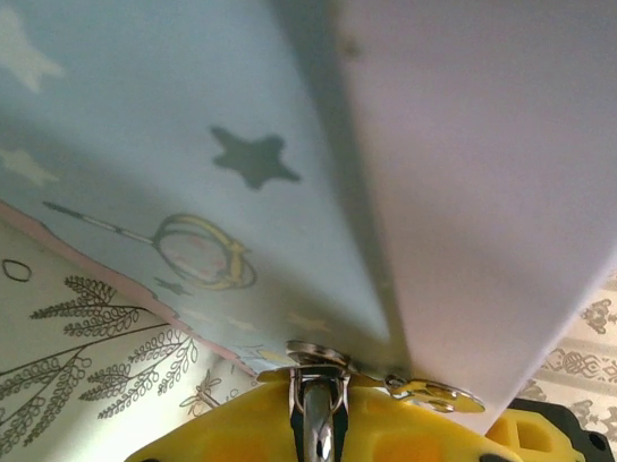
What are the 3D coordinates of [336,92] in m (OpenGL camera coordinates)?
(0.002, 0.012, -0.038)

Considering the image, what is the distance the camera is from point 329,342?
79 mm

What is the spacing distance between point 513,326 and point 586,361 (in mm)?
655

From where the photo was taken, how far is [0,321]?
0.229ft

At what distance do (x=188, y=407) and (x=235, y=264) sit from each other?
76mm

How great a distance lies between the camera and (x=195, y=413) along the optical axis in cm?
12.6

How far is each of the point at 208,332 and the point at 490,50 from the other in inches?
3.33

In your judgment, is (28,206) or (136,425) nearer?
(28,206)

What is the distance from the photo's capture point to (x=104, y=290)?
89mm

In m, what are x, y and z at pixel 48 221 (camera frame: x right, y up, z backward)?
(-0.040, 0.001, -0.068)

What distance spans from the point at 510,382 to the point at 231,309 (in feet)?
0.17

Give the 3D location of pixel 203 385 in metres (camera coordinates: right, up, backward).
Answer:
(-0.031, -0.045, -0.128)

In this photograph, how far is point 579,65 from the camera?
0.03m

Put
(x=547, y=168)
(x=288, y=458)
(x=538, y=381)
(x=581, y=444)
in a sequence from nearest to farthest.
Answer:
(x=547, y=168), (x=288, y=458), (x=581, y=444), (x=538, y=381)

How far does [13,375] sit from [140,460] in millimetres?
29

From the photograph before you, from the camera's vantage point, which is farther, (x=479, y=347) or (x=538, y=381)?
(x=538, y=381)

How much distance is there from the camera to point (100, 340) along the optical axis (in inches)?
3.52

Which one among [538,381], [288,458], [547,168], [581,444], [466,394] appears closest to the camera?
[547,168]

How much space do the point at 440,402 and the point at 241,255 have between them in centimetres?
5.2

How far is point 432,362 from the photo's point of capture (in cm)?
7.6

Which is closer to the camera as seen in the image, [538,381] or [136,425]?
[136,425]

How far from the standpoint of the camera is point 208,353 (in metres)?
0.13

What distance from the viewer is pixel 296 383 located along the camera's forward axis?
3.21 inches
